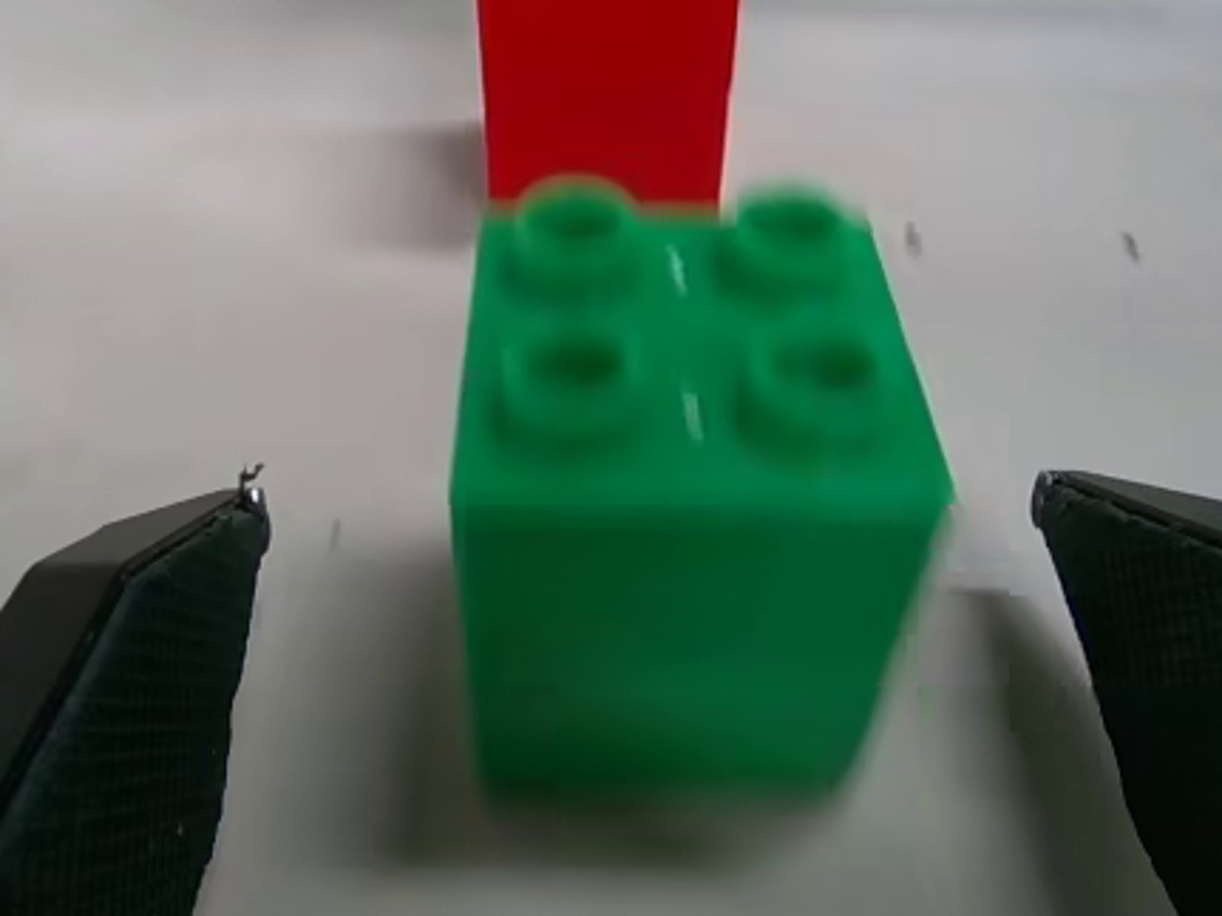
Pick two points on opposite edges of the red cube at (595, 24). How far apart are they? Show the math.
Actual size ≈ 3.0 cm
Edge pixels: (480, 24), (738, 24)
Apparent size = 738 - 480 = 258 px
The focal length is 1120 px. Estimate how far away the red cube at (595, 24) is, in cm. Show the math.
Distance from the camera = focal length · actual size / apparent size = 1120 · 3.0 / 258 = 13.0 cm
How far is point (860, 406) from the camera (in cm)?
7.3
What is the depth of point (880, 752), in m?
0.095
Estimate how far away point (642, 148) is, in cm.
14.1
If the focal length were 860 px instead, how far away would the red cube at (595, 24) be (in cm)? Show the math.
Distance from the camera = focal length · actual size / apparent size = 860 · 3.0 / 258 = 10.0 cm
